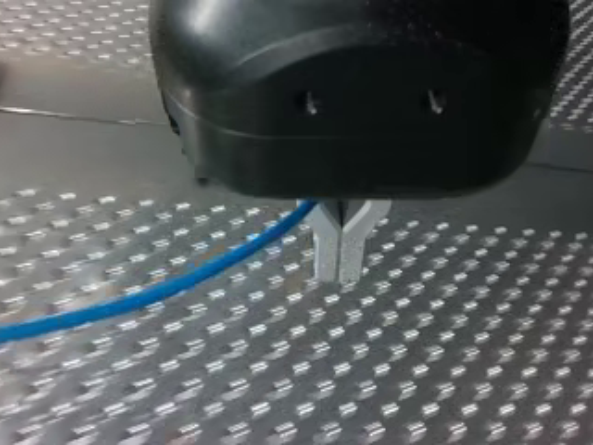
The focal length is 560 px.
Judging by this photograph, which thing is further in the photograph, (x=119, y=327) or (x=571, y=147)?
(x=571, y=147)

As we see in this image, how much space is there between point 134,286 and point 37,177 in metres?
0.093

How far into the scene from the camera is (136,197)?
1.027 feet

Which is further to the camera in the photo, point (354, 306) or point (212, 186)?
point (212, 186)

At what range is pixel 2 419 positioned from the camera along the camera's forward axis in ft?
0.711

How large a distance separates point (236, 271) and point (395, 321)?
8.7 centimetres

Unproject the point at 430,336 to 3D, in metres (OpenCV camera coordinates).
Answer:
(0.069, 0.059, 0.288)

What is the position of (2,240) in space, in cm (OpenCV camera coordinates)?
(-14.3, 0.9, 27.5)

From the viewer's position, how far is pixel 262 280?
29.1cm

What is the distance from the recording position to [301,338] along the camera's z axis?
0.271m

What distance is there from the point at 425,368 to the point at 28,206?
8.56 inches

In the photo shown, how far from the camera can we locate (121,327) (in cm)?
25.5

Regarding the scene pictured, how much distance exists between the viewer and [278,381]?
9.95 inches

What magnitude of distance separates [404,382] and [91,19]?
1.148ft

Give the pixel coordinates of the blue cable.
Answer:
(128, 303)

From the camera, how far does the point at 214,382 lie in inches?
9.68

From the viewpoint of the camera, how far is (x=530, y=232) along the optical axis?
14.30 inches

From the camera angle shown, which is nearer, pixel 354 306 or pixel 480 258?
pixel 354 306
